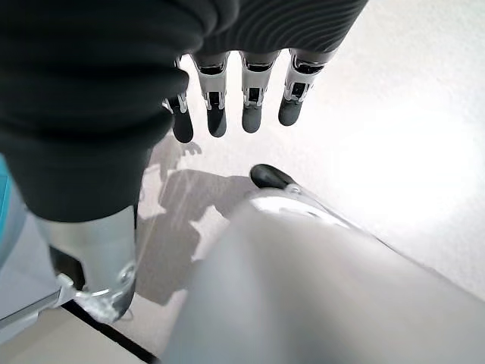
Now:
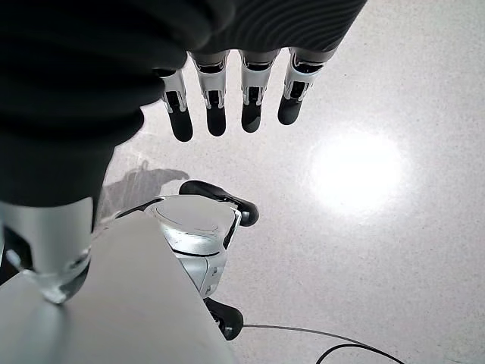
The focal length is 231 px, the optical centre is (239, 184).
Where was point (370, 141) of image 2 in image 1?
[449, 147]
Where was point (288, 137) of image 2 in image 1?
[361, 132]
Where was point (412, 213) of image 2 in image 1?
[477, 224]
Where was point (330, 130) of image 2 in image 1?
[407, 131]
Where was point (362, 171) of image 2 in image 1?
[433, 176]
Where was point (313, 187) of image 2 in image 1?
[378, 185]
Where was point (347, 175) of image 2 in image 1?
[416, 178]
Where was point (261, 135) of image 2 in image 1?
[333, 127]
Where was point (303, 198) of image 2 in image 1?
[366, 194]
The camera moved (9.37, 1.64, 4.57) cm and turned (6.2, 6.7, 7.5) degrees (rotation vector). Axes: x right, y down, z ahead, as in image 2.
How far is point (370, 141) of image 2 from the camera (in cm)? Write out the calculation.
Match in image 1: (449, 147)
Lens distortion: small
Without the rotation = (449, 147) rotated by (-6.2, -6.7, -7.5) degrees = (397, 152)
Disparity in x = 397 - 370 = 27 px
Pixels from centre = 397 - 239 = 158 px
Depth = (focal length * move right - pixels from centre * move ahead) / disparity = (231 * 9.37 - 158 * 4.57) / 27 = (2164.47 - 722.06) / 27 = 1442.41 / 27 = 53.4 cm
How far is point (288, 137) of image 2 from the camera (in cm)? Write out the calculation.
Match in image 1: (361, 132)
Lens distortion: small
Without the rotation = (361, 132) rotated by (-6.2, -6.7, -7.5) degrees = (321, 147)
Disparity in x = 321 - 288 = 33 px
Pixels from centre = 321 - 239 = 82 px
Depth = (focal length * move right - pixels from centre * move ahead) / disparity = (231 * 9.37 - 82 * 4.57) / 33 = (2164.47 - 374.74) / 33 = 1789.73 / 33 = 54.2 cm
